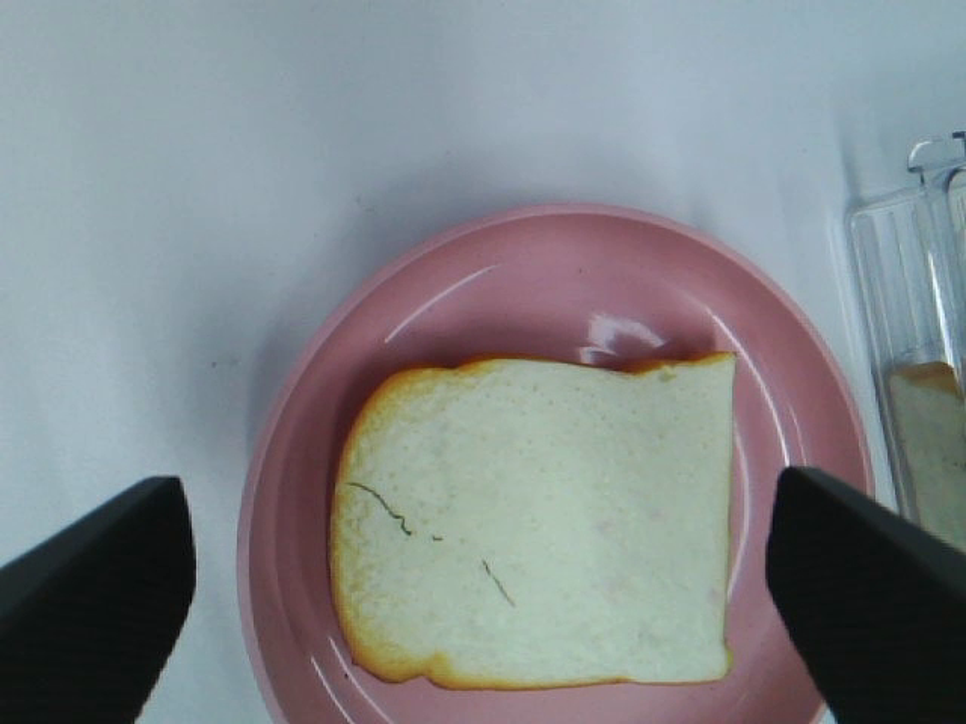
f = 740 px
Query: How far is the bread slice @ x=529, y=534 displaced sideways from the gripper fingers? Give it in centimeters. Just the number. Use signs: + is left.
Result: -1.7
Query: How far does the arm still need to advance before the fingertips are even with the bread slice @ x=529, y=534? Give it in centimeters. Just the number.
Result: 9.7
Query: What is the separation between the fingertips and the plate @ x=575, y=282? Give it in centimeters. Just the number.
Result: 15.4
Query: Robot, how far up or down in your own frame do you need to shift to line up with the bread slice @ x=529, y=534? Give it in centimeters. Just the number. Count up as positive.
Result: -7.4
